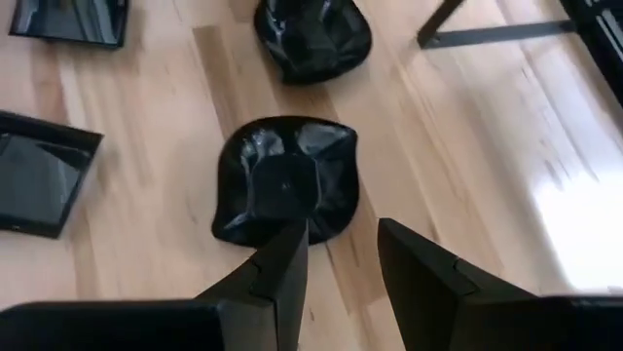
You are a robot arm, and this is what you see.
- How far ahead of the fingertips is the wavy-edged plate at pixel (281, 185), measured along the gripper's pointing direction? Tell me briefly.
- Close to 8.6 centimeters.
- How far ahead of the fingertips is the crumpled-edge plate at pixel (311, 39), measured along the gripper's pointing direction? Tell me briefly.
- Close to 15.1 centimeters.
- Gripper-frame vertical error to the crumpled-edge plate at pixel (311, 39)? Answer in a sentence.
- Go 6.8 centimeters up.
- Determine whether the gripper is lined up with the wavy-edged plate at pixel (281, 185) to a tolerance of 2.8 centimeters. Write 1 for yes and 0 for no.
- 0
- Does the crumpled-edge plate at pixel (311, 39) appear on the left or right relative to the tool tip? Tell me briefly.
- Left, I think.
